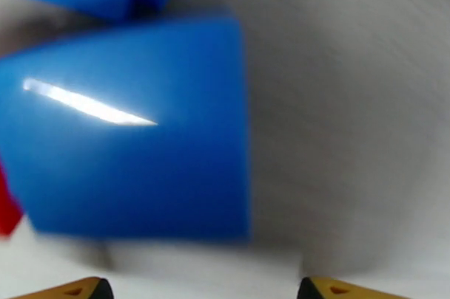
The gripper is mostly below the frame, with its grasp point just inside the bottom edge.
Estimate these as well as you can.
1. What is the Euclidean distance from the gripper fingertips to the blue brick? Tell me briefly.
Around 0.073 metres, I'd say.
